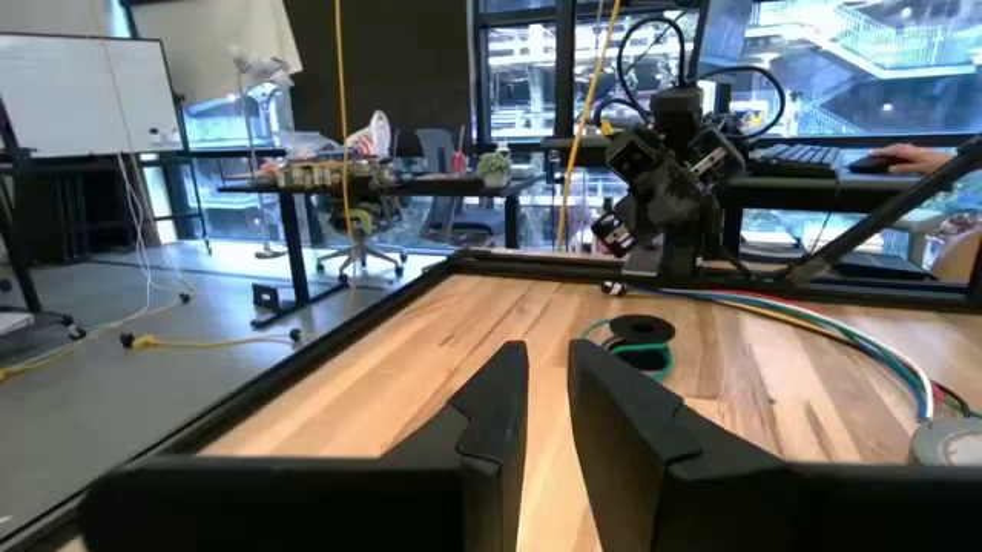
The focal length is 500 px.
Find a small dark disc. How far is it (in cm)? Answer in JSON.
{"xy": [639, 328], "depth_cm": 52.8}
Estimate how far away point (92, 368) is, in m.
2.363
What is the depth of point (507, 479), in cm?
6.1
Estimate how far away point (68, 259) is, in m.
4.019
